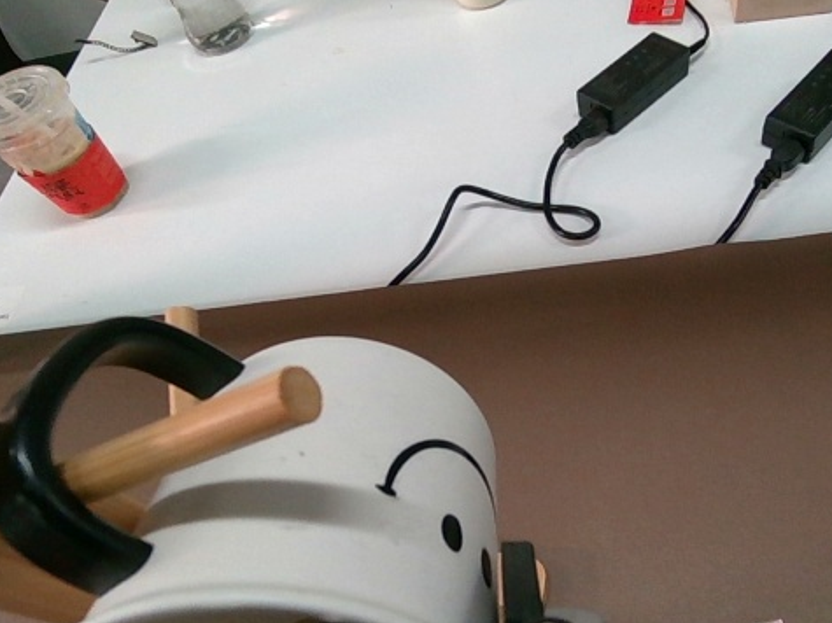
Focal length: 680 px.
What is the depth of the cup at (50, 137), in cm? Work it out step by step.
Physical size: about 8.4 cm
Edge pixels: (21, 178), (74, 106)
Size in the image = sqrt((74 - 21)^2 + (178 - 106)^2) = 89 px
Depth = focal length * physical size / size in the image = 680 * 8.4 / 89 = 64.2 cm
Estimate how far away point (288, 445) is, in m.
0.14
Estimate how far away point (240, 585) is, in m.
0.12
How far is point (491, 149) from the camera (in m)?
0.62
